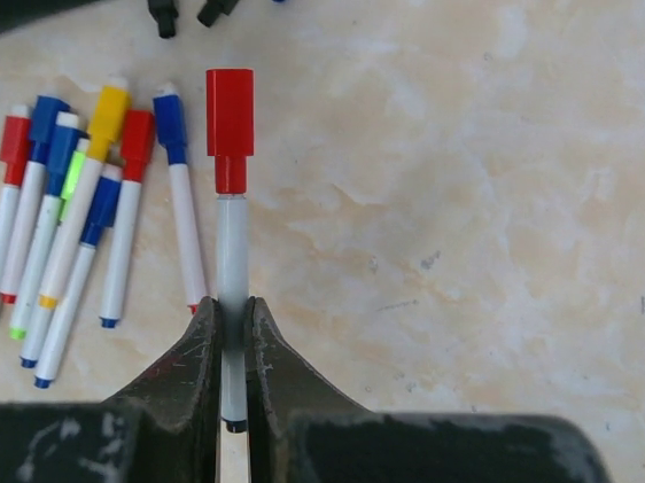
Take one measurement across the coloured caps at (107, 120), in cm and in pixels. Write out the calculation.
Real span ≈ 3.5 cm
Endpoints: (95, 158), (119, 88)
Span in the image = √((119 - 95)² + (158 - 88)²) = 74 px
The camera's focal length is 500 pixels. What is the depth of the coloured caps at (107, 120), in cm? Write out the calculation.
Distance = focal length × real span / span in the image = 500 × 3.5 / 74 = 23.6 cm
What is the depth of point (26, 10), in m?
0.151
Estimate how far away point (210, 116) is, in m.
0.135
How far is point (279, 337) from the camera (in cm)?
11.2
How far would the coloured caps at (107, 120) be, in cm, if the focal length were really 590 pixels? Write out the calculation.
Distance = focal length × real span / span in the image = 590 × 3.5 / 74 = 27.9 cm
